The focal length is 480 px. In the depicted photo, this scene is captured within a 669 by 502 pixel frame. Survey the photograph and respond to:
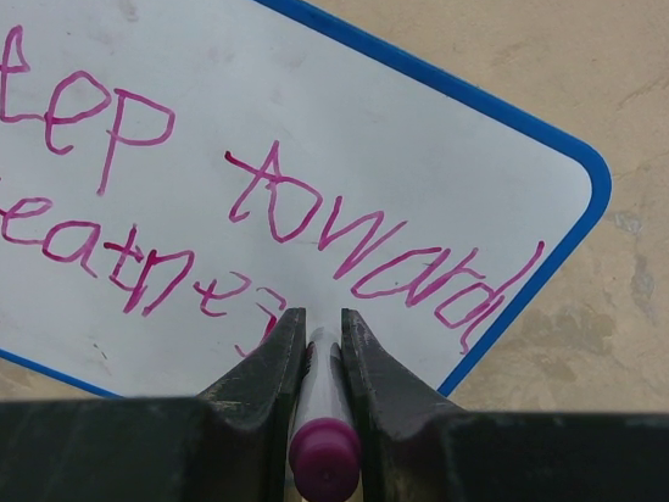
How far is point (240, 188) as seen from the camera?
178mm

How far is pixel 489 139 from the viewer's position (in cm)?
15.6

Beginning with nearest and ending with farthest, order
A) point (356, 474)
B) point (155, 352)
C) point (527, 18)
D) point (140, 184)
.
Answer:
1. point (356, 474)
2. point (140, 184)
3. point (155, 352)
4. point (527, 18)

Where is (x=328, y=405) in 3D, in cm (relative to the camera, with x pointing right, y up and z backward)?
(-0.1, -2.8, -8.8)

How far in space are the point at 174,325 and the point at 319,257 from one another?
0.079 meters

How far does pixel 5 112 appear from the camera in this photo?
0.574 ft

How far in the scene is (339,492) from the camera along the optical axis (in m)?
0.077

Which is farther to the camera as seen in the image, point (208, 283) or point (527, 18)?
point (527, 18)

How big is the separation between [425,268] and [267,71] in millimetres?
91

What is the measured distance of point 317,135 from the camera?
16.4cm

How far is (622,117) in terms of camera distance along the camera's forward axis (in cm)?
28.7

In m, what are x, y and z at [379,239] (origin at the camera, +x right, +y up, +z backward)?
(0.017, 0.004, -0.181)

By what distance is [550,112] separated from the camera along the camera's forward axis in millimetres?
283

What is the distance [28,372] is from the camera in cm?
24.9

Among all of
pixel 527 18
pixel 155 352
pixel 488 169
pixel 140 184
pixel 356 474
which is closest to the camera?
pixel 356 474

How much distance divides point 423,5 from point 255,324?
0.671ft

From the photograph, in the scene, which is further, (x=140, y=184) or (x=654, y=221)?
(x=654, y=221)

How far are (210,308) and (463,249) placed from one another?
110 mm

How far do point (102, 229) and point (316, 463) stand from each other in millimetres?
156

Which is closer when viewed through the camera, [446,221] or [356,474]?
[356,474]

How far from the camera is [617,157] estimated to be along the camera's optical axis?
0.939ft

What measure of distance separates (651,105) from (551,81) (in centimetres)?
6.5

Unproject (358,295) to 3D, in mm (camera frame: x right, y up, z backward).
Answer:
(10, -18, -195)
